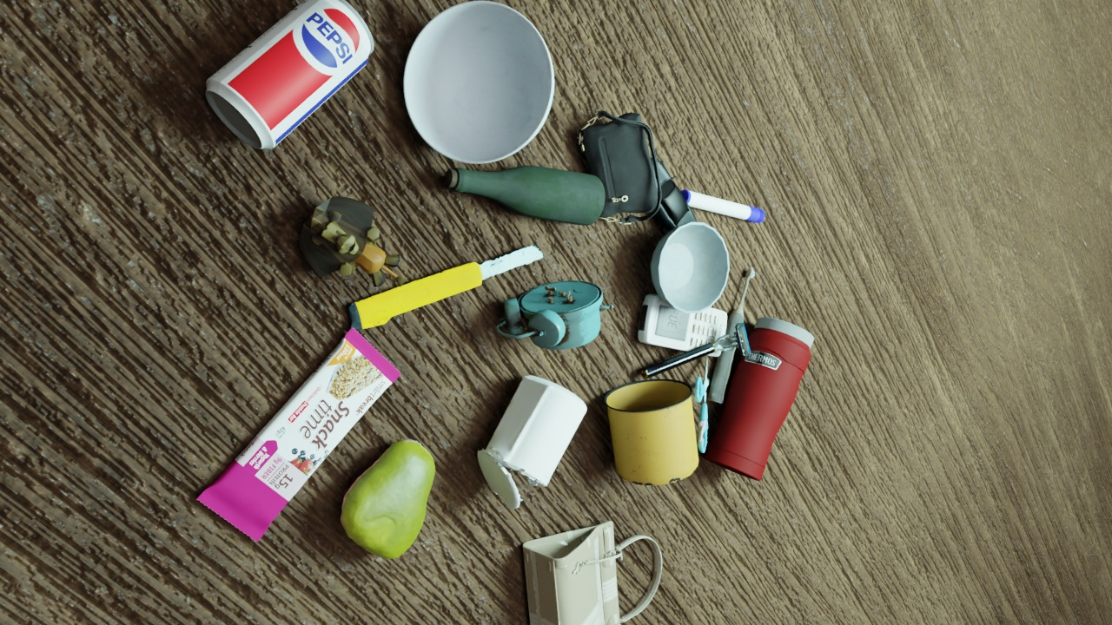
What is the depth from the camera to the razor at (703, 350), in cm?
96.9
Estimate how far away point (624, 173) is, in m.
0.852
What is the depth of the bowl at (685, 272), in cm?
93.7
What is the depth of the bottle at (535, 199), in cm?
81.6
